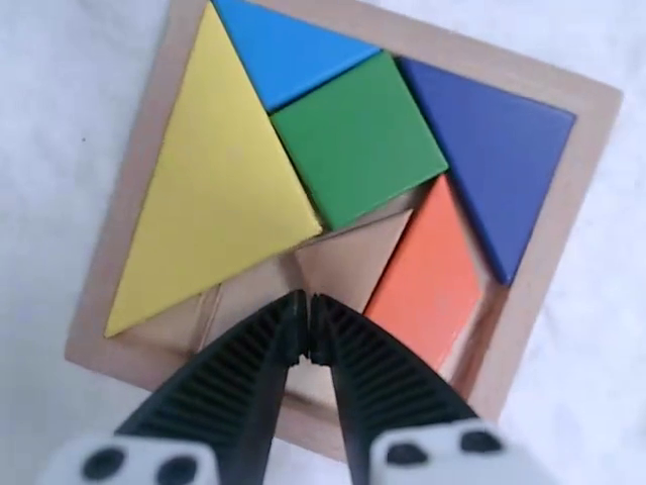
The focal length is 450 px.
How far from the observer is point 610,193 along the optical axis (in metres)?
0.130

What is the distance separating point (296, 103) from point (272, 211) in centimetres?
3.0

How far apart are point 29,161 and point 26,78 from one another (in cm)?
2.5

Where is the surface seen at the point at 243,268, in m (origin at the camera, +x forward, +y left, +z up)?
(0.125, 0.025, -0.007)

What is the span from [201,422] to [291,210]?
59mm

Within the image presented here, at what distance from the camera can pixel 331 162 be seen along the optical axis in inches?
4.79

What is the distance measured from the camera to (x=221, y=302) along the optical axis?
0.134 m

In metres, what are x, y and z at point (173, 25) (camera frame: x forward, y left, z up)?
(0.125, 0.044, 0.059)

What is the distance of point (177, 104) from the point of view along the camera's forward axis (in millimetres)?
125

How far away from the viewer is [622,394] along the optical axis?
13.3 cm

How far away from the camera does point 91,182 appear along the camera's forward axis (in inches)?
5.35

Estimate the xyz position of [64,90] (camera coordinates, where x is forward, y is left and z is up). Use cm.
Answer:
(13.5, 8.0, 4.5)

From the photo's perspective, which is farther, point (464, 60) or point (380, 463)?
point (464, 60)

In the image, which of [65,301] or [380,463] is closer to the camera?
[380,463]

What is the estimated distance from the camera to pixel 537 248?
0.121m

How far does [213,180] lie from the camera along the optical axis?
12.4cm

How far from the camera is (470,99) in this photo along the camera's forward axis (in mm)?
119

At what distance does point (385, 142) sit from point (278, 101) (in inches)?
1.21

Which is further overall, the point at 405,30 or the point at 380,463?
the point at 405,30

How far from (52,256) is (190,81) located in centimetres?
6.7

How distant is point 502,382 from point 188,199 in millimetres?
99
